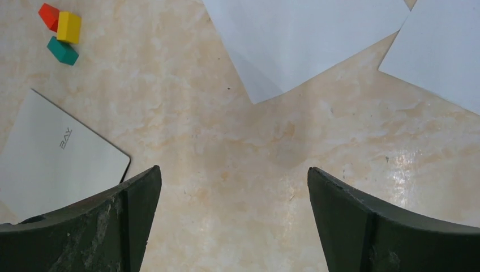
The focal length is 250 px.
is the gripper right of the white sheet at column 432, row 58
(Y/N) N
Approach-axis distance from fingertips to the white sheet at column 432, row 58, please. 0.159 metres
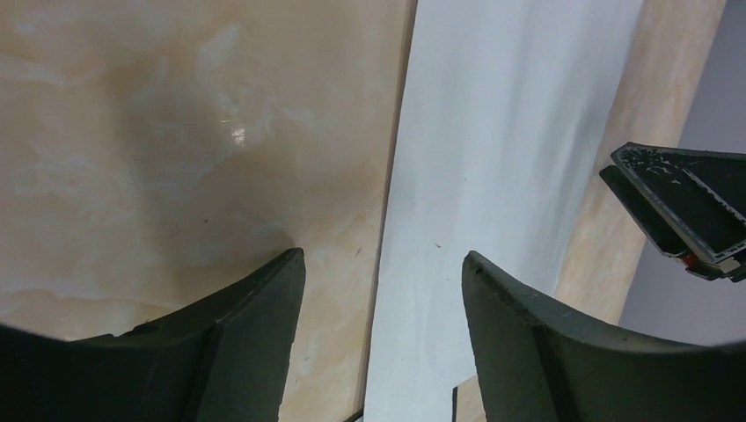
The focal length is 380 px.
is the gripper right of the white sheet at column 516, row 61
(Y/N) N
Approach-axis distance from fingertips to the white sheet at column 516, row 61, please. 0.111 metres
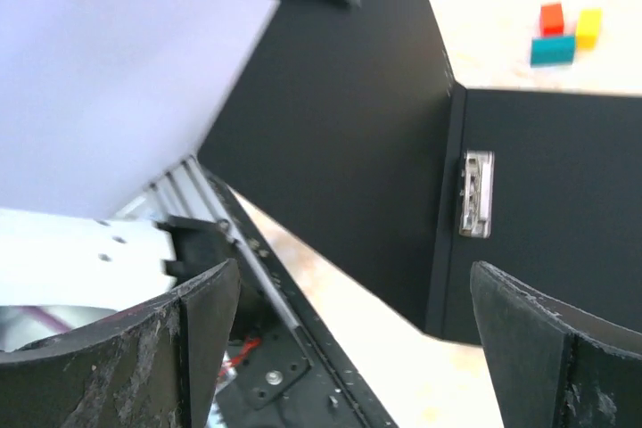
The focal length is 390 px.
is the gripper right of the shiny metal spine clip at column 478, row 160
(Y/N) N
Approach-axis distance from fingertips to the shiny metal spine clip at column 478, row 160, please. 0.247 metres
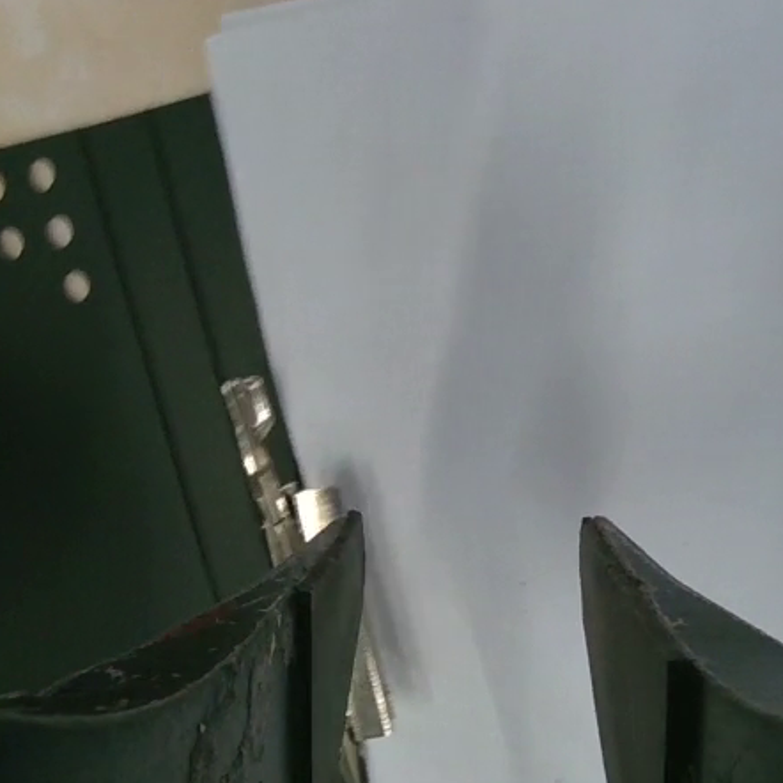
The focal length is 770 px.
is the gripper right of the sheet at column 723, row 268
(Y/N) N
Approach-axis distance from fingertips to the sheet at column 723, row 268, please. 0.067 metres
